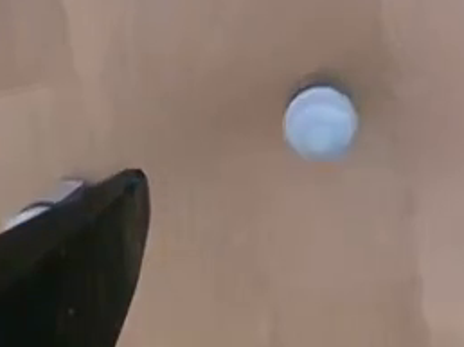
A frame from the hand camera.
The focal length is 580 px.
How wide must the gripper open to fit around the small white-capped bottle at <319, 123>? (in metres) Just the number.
0.018
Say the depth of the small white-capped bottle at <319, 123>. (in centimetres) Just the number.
14.2
